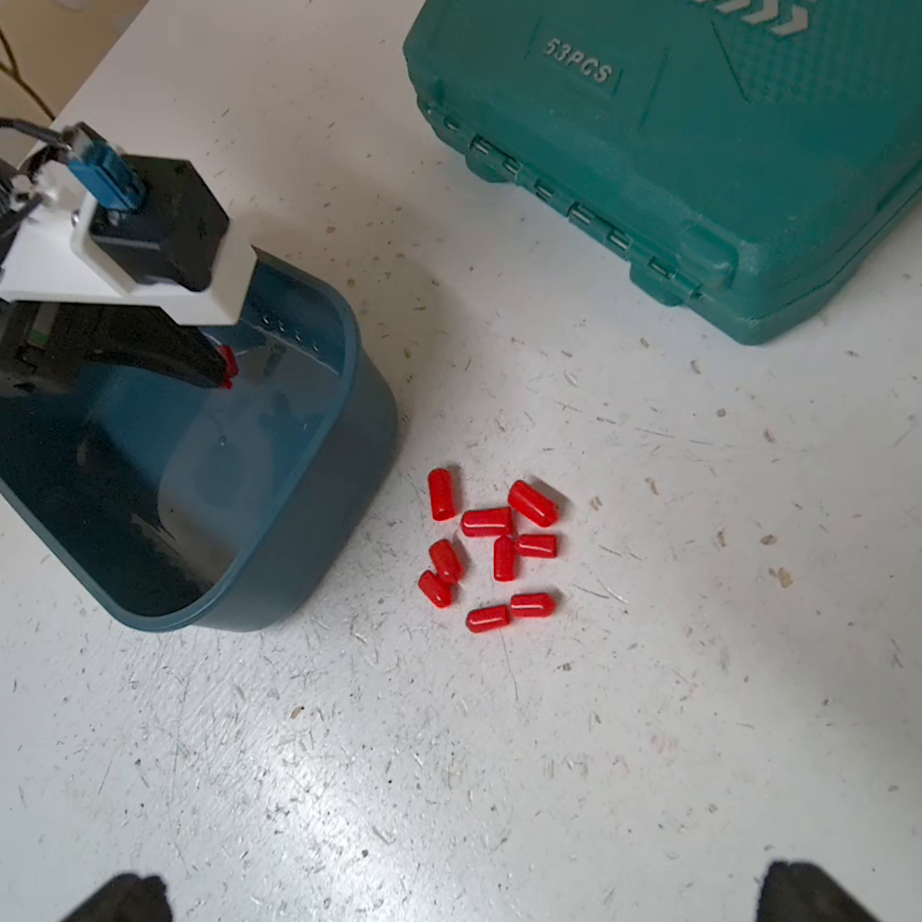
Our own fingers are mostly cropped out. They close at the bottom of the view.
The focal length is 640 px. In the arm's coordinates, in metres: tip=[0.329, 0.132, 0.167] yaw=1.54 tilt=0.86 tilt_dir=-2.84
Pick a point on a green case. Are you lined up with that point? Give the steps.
Green case: pixel (731, 124)
Going straight down, the gripper lands at: (604, 840)
Offset right in the picture ≈ 0.071 m
Offset up in the picture ≈ 0.236 m
Picture right, in the arm's axes = (cos(yaw), sin(yaw)) = (cos(1.54), sin(1.54)) = (0.031, 1.000)
Picture up, in the arm's axes = (-sin(yaw), cos(yaw)) = (-1.000, 0.031)
Move = offset right × picture right + offset up × picture up = 0.071 × (0.031, 1.000) + 0.236 × (-1.000, 0.031) = (-0.234, 0.078) m
New position = tip + move = (0.329, 0.132) + (-0.234, 0.078) = (0.095, 0.210) m
Distance to move = √((-0.234)² + 0.078²) = 0.247 m
Lined up (within 0.02 m)? 0.247 ≥ 0.02, so no
